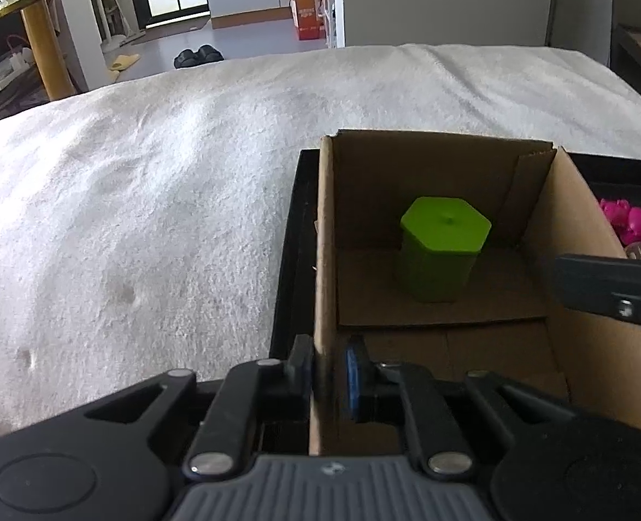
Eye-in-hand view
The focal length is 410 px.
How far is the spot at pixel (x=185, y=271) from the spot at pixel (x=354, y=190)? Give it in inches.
5.6
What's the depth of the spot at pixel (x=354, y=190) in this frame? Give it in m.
0.239
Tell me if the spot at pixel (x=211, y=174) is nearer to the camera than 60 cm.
Yes.
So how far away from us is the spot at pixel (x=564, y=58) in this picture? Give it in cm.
55.7
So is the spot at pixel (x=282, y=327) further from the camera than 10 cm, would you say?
Yes.
